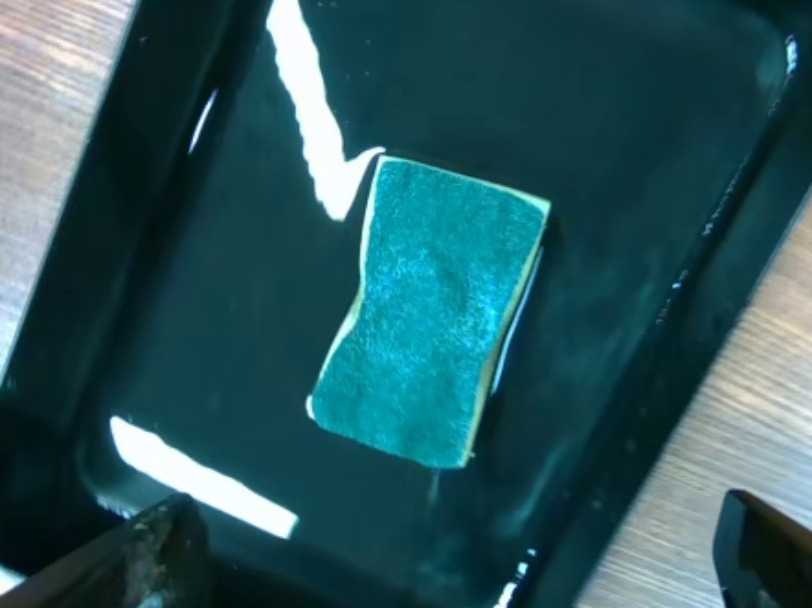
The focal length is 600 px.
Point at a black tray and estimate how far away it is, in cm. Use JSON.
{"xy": [647, 101], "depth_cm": 19.3}
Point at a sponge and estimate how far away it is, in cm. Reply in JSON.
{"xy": [451, 226], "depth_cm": 17.4}
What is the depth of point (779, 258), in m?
0.20
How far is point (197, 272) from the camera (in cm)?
20.9
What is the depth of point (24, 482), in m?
0.20
